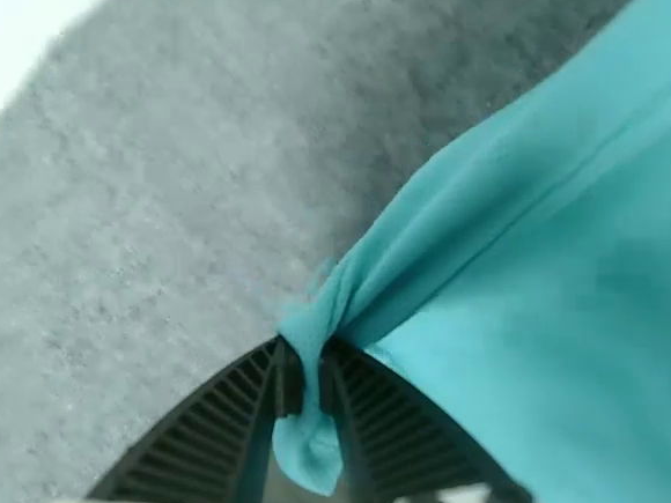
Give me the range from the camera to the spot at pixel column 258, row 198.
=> 9.8 in.
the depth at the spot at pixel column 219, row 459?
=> 3.6 in.
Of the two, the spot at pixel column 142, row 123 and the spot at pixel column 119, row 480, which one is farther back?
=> The spot at pixel column 142, row 123.
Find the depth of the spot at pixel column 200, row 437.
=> 3.8 in.
